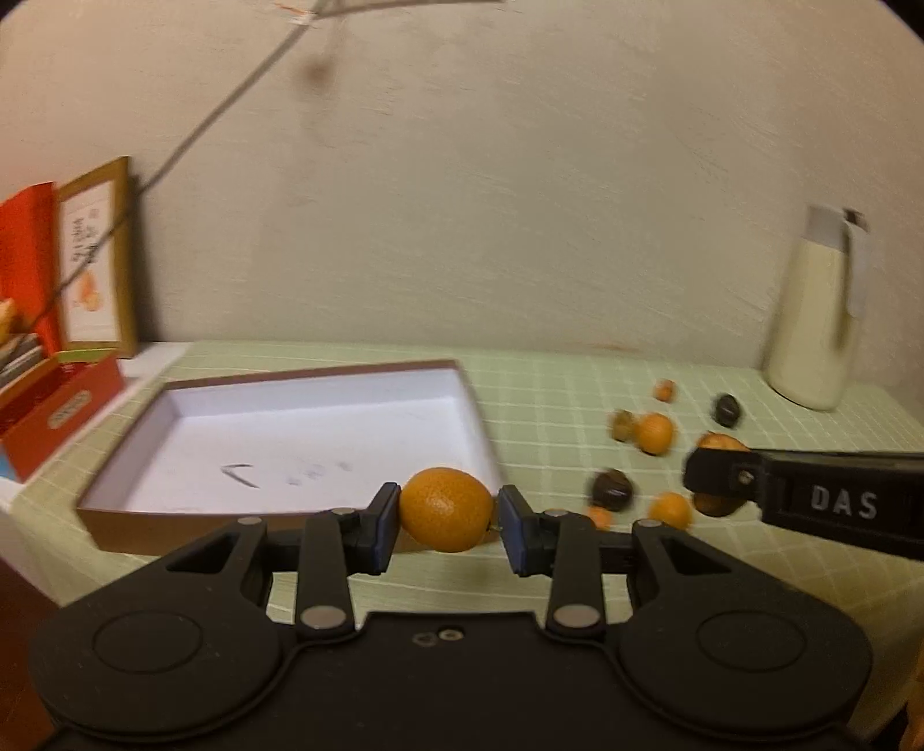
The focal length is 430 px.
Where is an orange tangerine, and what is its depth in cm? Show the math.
Position in the image: (446, 509)
Opposite edges: (400, 494), (491, 525)
Size in pixels = sqrt((491 - 400)**2 + (525 - 494)**2) = 96 px
Actual size ~ 3.3 cm
Depth = focal length * actual size / size in pixels = 430 * 3.3 / 96 = 14.8 cm
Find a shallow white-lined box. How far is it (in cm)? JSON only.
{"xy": [278, 451], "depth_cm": 37.2}
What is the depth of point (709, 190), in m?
0.46
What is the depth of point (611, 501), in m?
0.30
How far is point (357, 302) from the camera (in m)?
0.60
